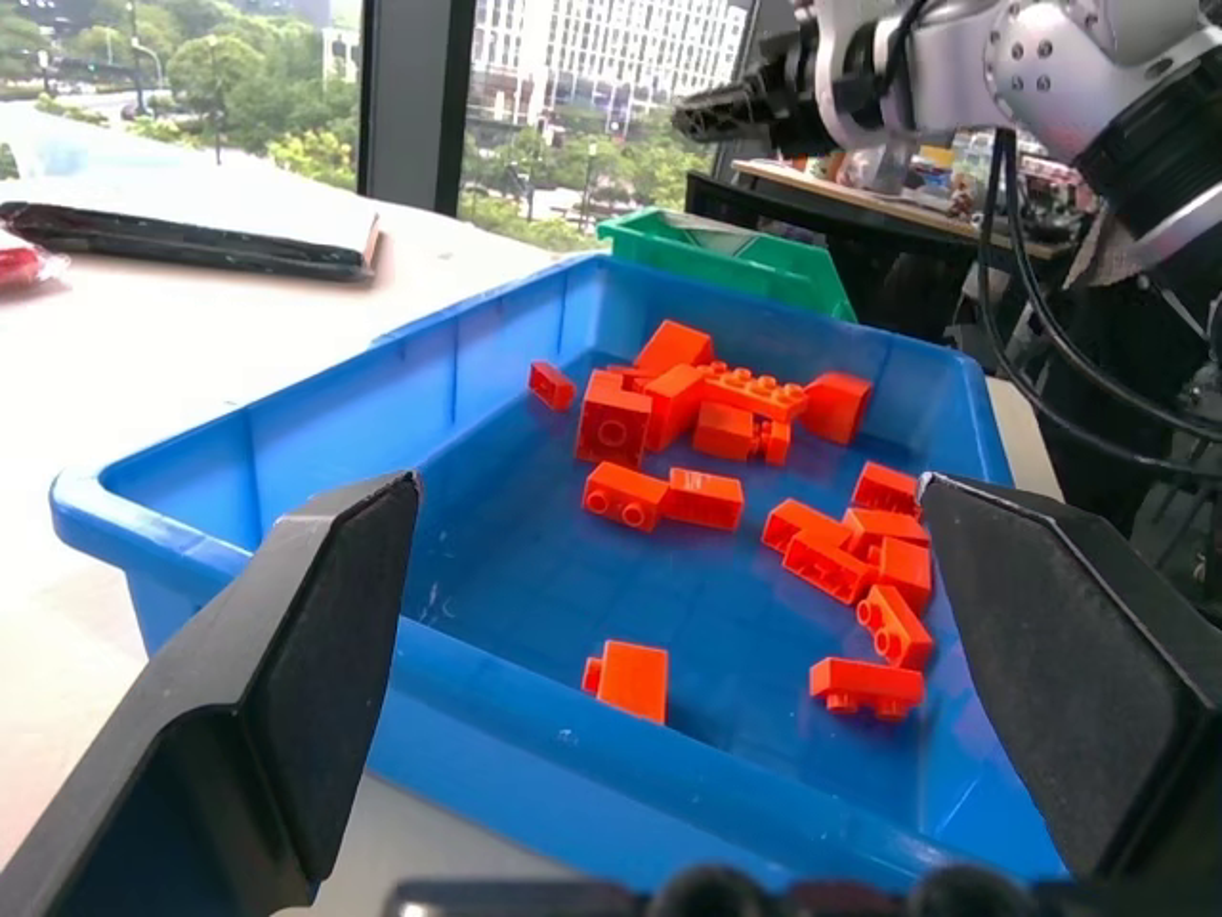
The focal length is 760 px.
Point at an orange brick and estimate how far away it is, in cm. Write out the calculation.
Location: (701, 497)
Edges: (669, 492), (744, 507)
Apparent size = √((744 − 669)² + (507 − 492)²) = 76 px
Actual size ≈ 3.0 cm
Distance from the camera = focal length × actual size / apparent size = 760 × 3.0 / 76 = 30.0 cm
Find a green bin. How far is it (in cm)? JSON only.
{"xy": [791, 285], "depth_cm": 44.5}
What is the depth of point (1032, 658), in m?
0.08
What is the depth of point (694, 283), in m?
0.44
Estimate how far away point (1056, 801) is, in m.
0.07
